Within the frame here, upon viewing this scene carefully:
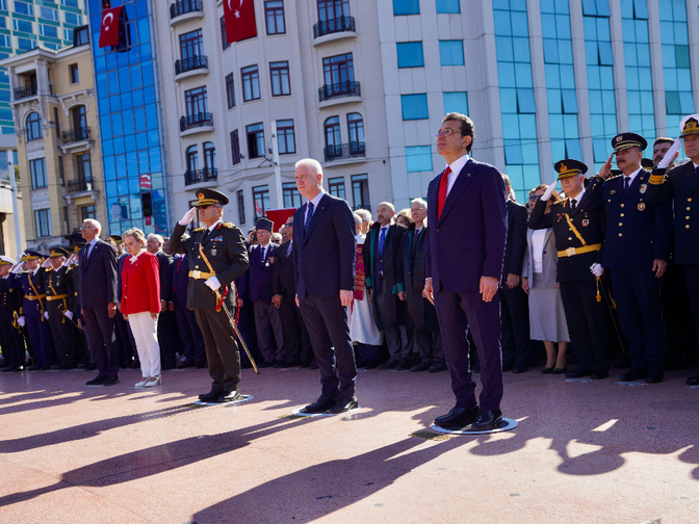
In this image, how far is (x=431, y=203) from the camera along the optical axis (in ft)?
17.6

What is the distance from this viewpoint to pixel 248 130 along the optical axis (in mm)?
35626

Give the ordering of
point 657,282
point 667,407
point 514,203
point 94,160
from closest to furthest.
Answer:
point 667,407
point 657,282
point 514,203
point 94,160

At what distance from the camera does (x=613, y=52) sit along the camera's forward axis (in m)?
37.7

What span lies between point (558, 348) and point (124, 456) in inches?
194

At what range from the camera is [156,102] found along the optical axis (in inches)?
1623

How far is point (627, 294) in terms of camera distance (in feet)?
22.9

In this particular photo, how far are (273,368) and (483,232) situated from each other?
5.91 meters

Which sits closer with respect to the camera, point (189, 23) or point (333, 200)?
point (333, 200)

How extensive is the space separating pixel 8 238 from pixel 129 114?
32024 millimetres

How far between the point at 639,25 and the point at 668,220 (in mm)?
35889

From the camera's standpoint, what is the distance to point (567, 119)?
120ft

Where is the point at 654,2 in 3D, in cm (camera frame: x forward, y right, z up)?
(3846, 1582, 1346)

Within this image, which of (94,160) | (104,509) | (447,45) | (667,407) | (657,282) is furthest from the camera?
(94,160)

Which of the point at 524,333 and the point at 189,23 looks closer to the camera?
the point at 524,333

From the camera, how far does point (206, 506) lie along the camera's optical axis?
3.71 m

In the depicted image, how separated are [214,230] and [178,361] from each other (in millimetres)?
5412

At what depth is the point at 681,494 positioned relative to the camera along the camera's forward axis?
3488 millimetres

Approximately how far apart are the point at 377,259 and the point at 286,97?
2697cm

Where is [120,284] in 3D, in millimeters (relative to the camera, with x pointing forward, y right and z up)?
(10791, -3424, -334)

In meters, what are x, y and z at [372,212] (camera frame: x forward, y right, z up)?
(36.25, 1.15, 2.45)

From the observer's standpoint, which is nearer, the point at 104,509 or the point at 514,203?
the point at 104,509

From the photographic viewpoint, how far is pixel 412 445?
4748 mm
